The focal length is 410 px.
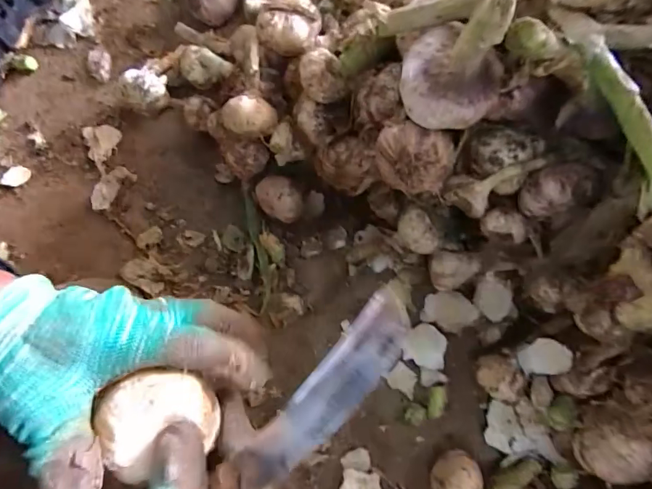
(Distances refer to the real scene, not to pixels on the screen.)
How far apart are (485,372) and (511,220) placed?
0.451ft

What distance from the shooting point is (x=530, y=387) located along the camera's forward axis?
1.154 feet

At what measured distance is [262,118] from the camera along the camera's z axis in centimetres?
37.0

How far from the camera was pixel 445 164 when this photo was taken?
295 millimetres

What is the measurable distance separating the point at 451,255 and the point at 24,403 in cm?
32.6

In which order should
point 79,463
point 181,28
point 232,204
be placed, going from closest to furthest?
1. point 79,463
2. point 232,204
3. point 181,28

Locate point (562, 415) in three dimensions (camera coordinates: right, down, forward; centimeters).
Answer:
(19.6, 14.2, 33.9)

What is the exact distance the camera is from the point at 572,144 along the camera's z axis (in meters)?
0.297

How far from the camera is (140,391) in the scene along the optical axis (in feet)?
0.652

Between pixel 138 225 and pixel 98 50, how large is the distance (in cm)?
25.1

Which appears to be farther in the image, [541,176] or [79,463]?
[541,176]

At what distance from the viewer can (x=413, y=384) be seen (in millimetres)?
383

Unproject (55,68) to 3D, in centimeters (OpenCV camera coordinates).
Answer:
(-34.2, -22.3, 51.6)

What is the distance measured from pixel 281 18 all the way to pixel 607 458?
0.449 metres

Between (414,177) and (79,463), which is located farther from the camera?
(414,177)

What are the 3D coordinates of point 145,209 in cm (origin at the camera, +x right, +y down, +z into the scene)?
(-20.3, -4.0, 46.0)

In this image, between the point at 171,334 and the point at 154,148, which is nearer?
the point at 171,334

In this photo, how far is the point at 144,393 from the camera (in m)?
0.198

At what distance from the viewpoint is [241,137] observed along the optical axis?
0.408 m

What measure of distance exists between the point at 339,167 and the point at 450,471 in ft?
0.889

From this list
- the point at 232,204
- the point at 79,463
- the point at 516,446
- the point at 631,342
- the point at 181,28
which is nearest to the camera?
the point at 79,463

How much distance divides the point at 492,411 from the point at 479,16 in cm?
31.8

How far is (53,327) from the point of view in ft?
0.626
